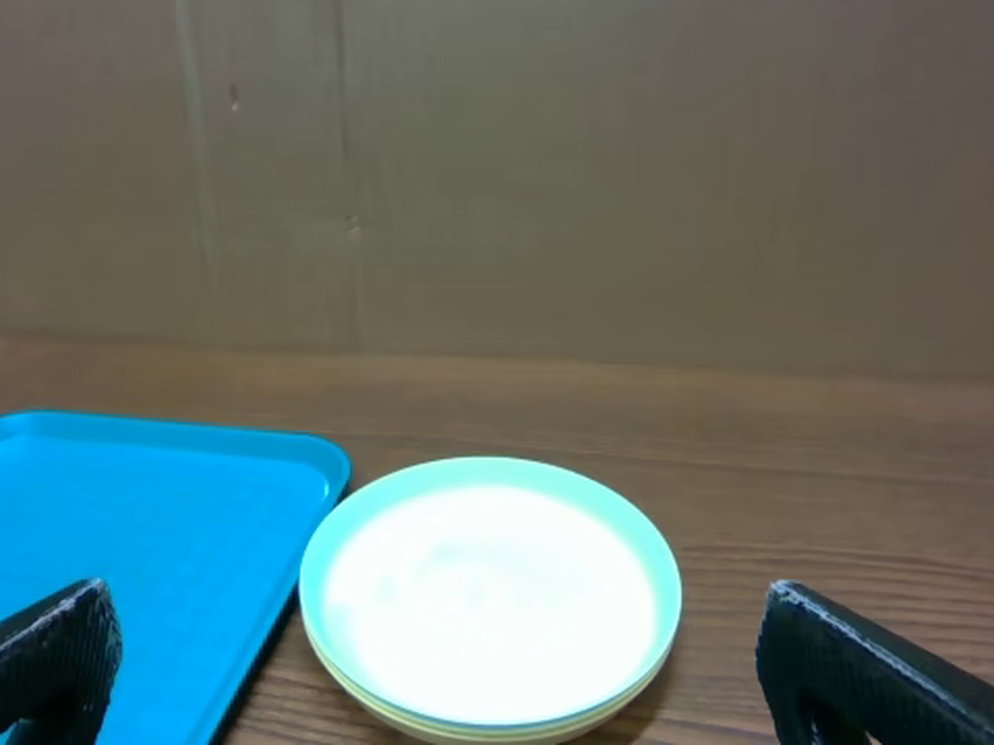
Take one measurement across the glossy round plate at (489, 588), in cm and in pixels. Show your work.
True size ≈ 17.7 cm
Opposite edges: (301, 599), (680, 599)
Size in pixels = 680 − 301 = 379 px
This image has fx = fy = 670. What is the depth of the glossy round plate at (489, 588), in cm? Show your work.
Distance = focal length × true size ÷ size in pixels = 670 × 17.7 ÷ 379 = 31.3 cm
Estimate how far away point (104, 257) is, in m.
0.666
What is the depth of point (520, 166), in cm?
56.4
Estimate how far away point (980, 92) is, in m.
0.489
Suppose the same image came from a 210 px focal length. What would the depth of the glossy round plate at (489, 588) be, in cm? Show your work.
Distance = focal length × true size ÷ size in pixels = 210 × 17.7 ÷ 379 = 9.8 cm
